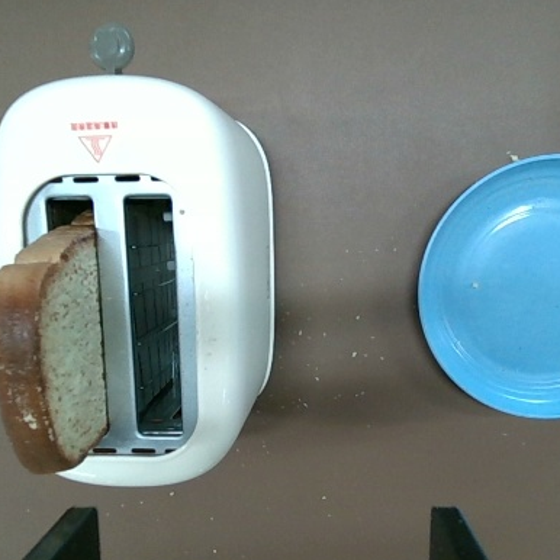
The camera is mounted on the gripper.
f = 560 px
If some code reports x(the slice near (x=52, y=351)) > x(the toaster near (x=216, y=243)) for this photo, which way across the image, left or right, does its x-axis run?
Left
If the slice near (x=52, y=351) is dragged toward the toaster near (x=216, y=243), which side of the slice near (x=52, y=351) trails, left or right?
Left
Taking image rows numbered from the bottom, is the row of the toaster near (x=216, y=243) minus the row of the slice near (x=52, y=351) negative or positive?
Positive
